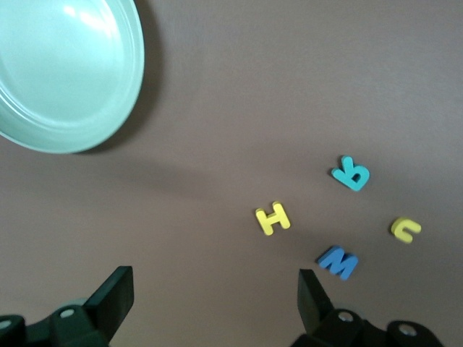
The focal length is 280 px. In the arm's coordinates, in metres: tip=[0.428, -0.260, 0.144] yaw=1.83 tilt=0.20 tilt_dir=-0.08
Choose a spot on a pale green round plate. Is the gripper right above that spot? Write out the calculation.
Pale green round plate: pixel (73, 53)
Spot straight below the gripper: (233, 194)
Offset right in the picture ≈ -0.153 m
Offset up in the picture ≈ 0.149 m
Picture right, in the arm's axes = (cos(yaw), sin(yaw)) = (cos(1.83), sin(1.83)) = (-0.256, 0.967)
Picture up, in the arm's axes = (-sin(yaw), cos(yaw)) = (-0.967, -0.256)
Move = offset right × picture right + offset up × picture up = -0.153 × (-0.256, 0.967) + 0.149 × (-0.967, -0.256) = (-0.105, -0.186) m
Goal = tip + move = (0.428, -0.260) + (-0.105, -0.186) = (0.323, -0.446) m
Length of the move = √((-0.105)² + (-0.186)²) = 0.214 m
Lined up (within 0.02 m)? 0.214 ≥ 0.02, so no
